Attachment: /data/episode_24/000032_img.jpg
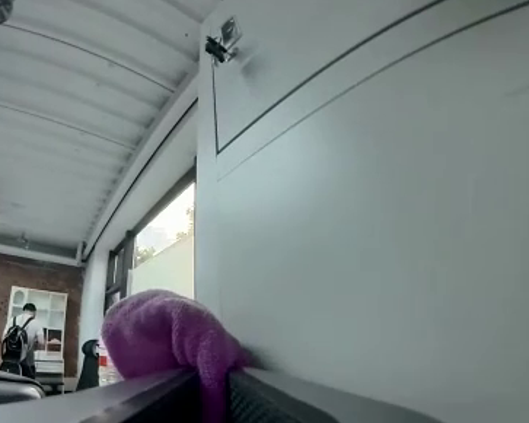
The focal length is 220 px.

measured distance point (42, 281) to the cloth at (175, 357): 449.9 centimeters
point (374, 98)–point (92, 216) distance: 347.6 centimeters
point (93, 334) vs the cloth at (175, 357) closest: the cloth at (175, 357)
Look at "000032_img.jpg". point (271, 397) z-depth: 6.5 centimeters
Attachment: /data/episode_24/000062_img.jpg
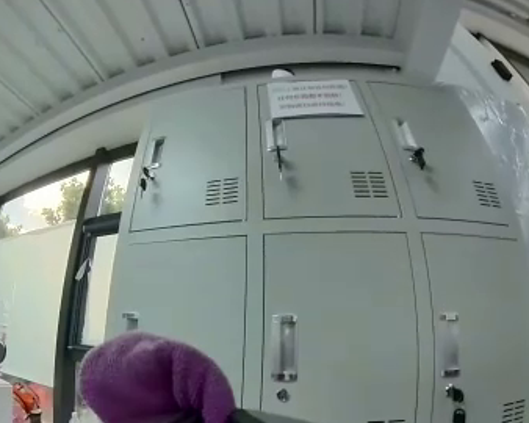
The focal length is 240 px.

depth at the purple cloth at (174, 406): 7.5 centimeters
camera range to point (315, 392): 29.3 centimeters
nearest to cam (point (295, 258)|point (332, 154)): point (295, 258)
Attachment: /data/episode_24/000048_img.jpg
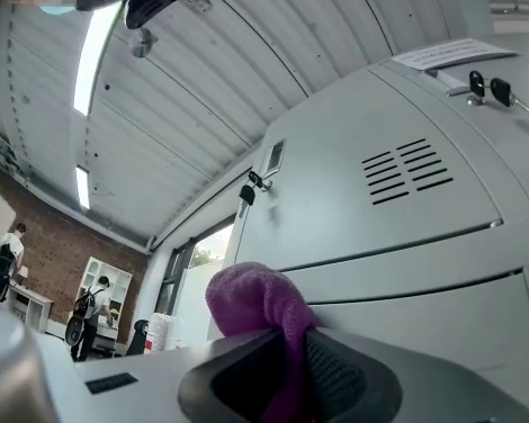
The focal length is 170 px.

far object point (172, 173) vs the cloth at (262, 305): point (172, 173)
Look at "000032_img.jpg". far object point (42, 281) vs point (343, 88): point (42, 281)
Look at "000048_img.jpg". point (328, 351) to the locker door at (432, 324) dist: 6.0 centimeters
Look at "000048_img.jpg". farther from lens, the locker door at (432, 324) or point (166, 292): point (166, 292)
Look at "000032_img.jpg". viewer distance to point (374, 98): 10.8 centimeters
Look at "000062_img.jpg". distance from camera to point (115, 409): 6.6 centimeters
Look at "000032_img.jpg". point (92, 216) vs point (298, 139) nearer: point (298, 139)
